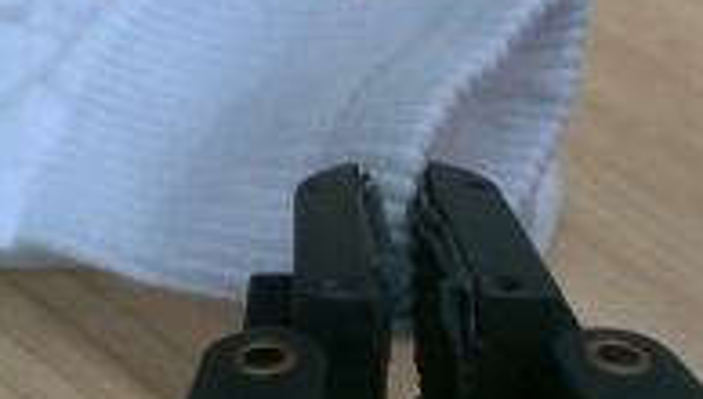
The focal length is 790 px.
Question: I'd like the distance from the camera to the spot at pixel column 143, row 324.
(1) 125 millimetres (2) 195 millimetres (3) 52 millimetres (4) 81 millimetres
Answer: (2) 195 millimetres

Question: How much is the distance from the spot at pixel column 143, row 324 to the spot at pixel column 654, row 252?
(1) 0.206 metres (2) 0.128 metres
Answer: (2) 0.128 metres

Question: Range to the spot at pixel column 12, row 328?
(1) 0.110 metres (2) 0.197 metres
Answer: (2) 0.197 metres

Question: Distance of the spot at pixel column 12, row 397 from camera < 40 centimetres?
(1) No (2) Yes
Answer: (2) Yes

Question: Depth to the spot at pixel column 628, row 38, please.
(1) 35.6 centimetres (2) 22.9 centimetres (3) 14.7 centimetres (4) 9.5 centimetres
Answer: (2) 22.9 centimetres

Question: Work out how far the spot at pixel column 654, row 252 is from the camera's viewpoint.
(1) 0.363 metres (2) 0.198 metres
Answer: (2) 0.198 metres

